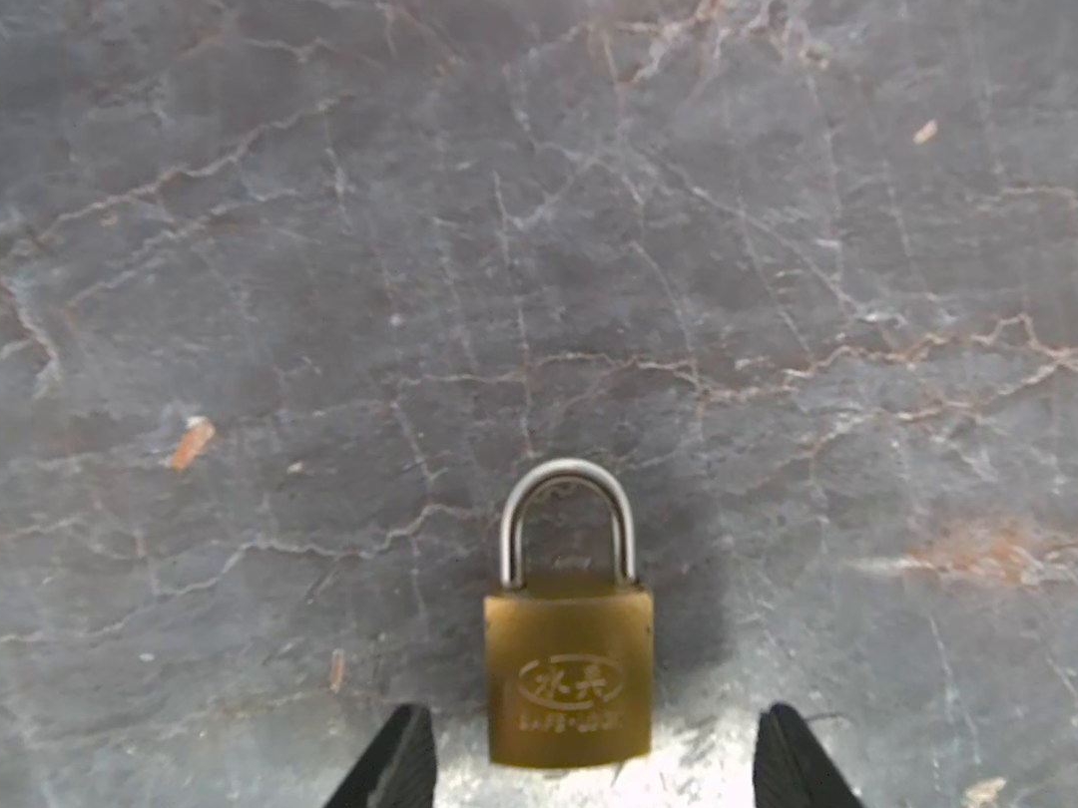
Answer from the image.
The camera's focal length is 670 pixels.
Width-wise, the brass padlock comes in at 1 in.
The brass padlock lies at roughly 4 in from the camera.
